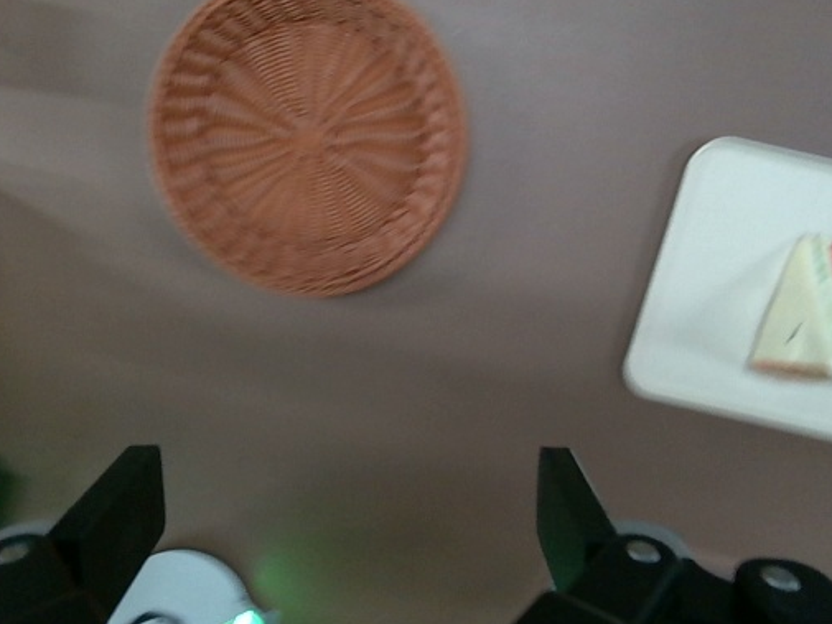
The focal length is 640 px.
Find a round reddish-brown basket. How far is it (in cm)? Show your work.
Position in the image: (308, 140)
Edge pixels: (168, 202), (446, 63)
Size in pixels = sqrt((446 - 168)^2 + (202 - 63)^2) = 311 px
Physical size ≈ 29.0 cm
Depth = focal length * physical size / size in pixels = 640 * 29.0 / 311 = 59.7 cm
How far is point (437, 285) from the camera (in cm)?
65.2
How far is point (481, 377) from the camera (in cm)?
66.8
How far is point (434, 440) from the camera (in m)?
0.69
